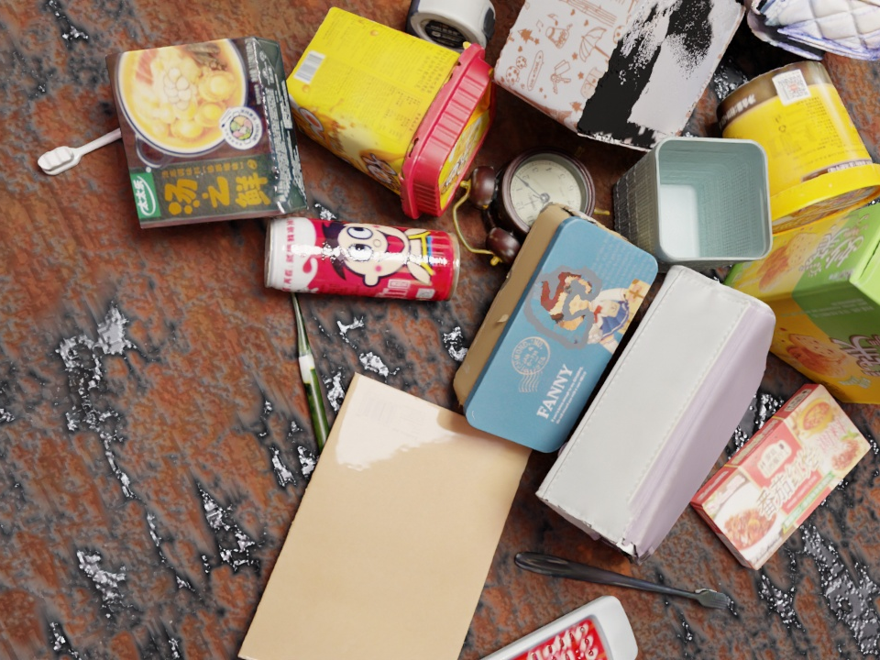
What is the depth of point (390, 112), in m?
0.55
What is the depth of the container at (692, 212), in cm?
65.9
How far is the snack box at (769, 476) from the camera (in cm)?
71.3
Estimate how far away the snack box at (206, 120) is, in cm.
56.1
